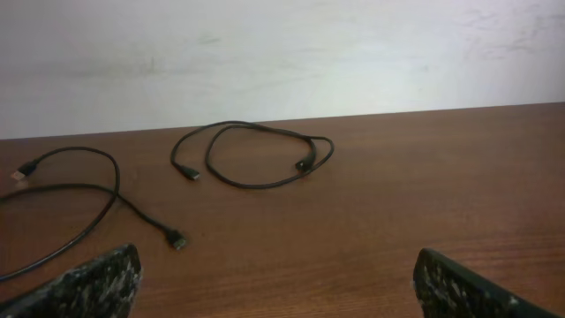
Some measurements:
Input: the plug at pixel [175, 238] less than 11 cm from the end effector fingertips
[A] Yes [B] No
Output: B
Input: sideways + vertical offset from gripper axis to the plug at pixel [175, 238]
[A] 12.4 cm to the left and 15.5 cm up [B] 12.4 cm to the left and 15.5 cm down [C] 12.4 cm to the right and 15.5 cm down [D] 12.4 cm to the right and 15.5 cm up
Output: B
